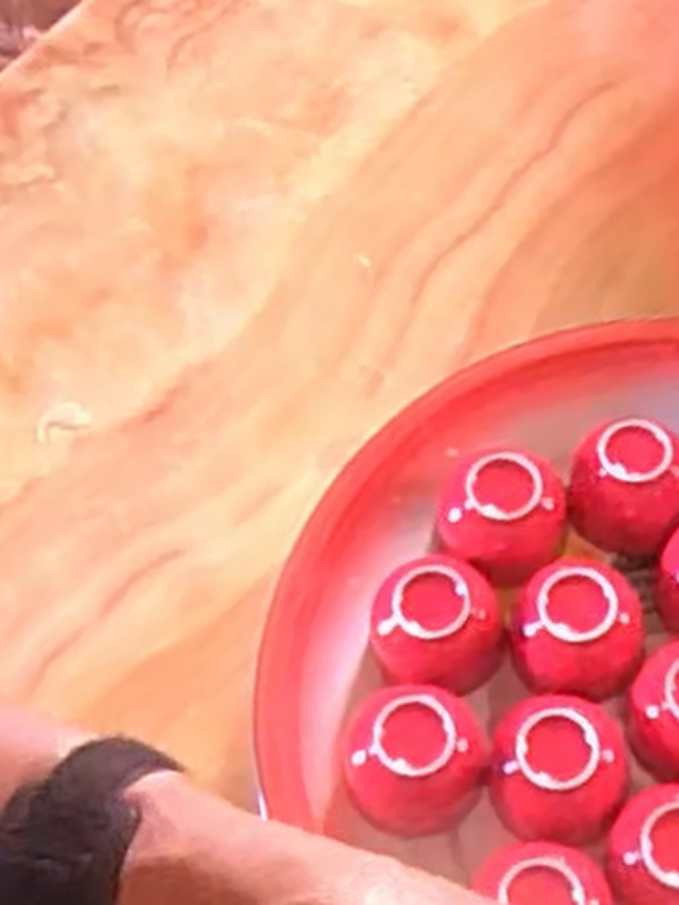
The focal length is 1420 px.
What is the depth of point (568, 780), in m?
0.514
